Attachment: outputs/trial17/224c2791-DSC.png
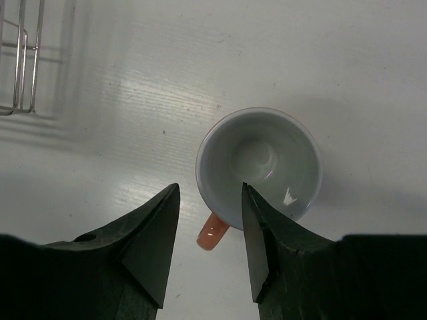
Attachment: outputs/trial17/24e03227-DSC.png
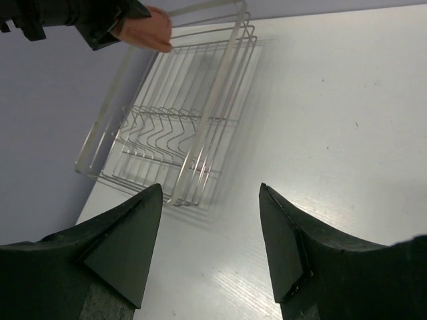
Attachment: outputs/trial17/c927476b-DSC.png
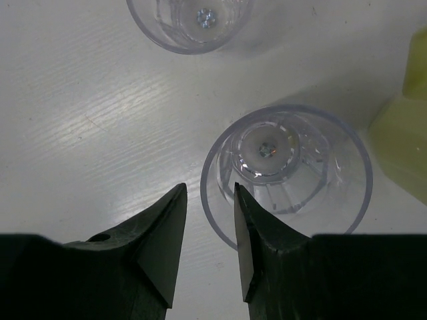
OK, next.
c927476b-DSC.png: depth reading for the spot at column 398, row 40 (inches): 7.4
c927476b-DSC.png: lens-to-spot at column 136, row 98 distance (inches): 8.2
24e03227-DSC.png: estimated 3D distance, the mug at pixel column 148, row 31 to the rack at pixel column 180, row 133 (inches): 8.5
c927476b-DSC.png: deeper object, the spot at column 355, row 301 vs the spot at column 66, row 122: spot at column 66, row 122
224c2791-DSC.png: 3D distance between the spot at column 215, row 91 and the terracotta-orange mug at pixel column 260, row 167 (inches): 3.6
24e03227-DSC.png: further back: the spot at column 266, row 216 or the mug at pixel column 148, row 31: mug at pixel column 148, row 31
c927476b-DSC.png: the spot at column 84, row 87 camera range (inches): 8.2
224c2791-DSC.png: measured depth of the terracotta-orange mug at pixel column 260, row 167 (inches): 10.6
